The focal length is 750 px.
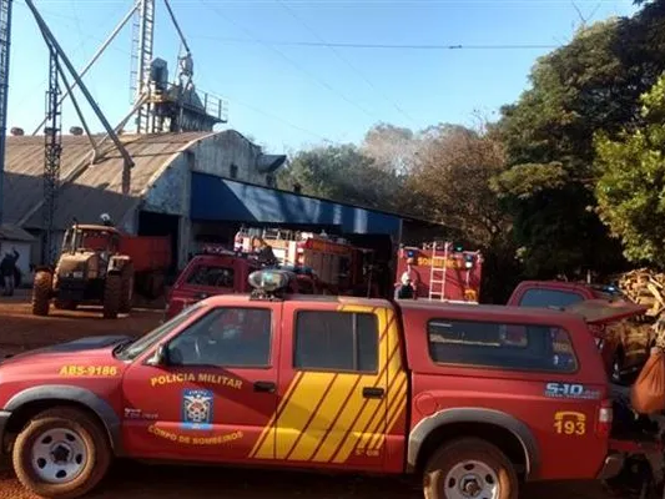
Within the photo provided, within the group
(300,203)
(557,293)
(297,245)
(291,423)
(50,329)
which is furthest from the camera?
(300,203)

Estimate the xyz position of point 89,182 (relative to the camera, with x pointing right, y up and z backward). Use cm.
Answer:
(-1227, 337, -3779)

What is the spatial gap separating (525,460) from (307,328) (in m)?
1.81

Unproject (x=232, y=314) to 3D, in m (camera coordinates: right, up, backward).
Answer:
(-0.74, -0.48, -5.55)

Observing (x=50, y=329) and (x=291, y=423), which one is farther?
(x=50, y=329)

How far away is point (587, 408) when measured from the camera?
526 cm

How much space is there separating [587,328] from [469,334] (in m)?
0.86

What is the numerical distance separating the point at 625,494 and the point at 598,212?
14588mm

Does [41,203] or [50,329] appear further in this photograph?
[41,203]

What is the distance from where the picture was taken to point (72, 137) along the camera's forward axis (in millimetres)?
46277

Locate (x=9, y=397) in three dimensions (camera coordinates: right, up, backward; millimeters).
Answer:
(-2336, -1069, -5416)

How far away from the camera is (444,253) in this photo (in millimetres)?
20794

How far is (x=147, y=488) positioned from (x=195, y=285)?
8.32m

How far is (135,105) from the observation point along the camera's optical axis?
4676cm

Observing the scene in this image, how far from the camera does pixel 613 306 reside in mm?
8341

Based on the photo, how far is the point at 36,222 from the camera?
36159 mm

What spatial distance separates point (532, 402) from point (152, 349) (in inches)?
108

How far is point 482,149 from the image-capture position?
33560mm

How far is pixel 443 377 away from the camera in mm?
5339

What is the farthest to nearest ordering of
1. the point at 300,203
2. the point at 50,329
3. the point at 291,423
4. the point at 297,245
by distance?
the point at 300,203 → the point at 297,245 → the point at 50,329 → the point at 291,423

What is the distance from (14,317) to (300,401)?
46.0 feet

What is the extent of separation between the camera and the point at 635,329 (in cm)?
1274

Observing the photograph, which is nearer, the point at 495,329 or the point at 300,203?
the point at 495,329
